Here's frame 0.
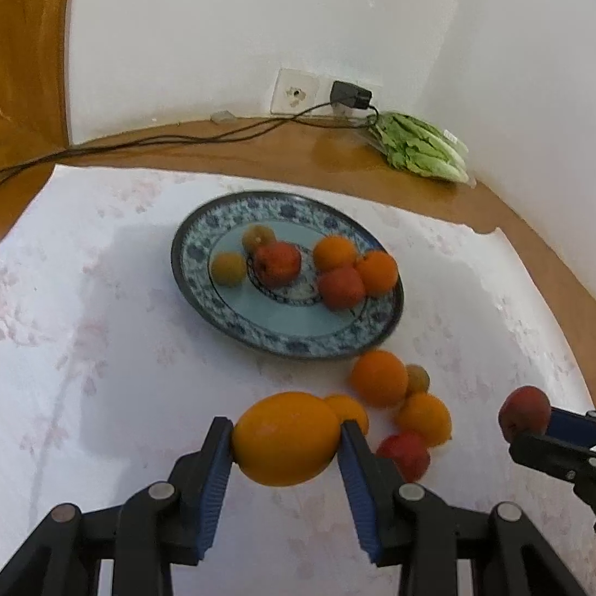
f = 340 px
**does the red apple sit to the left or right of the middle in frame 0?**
right

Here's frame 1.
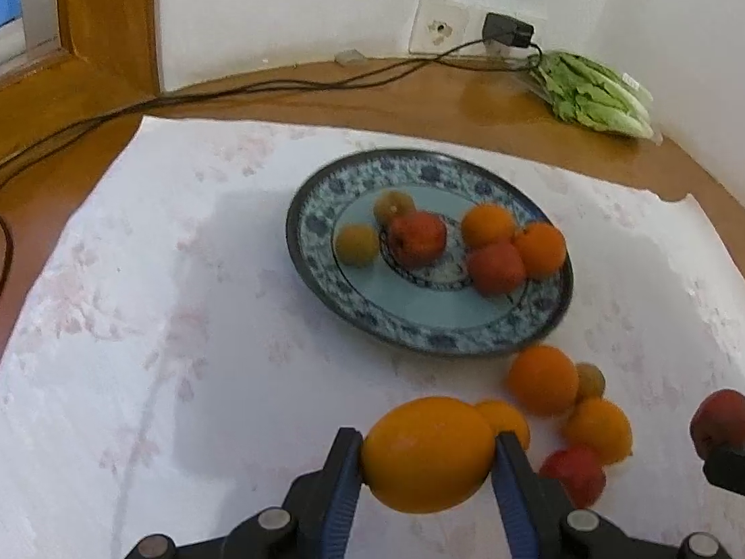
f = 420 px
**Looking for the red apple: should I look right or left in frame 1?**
right

